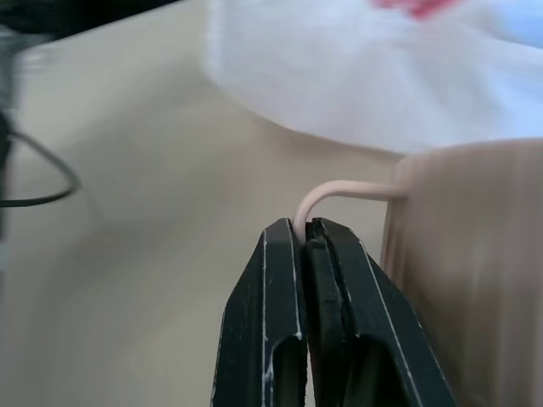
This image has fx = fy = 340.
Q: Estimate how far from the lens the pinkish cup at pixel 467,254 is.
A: ~7.7 cm
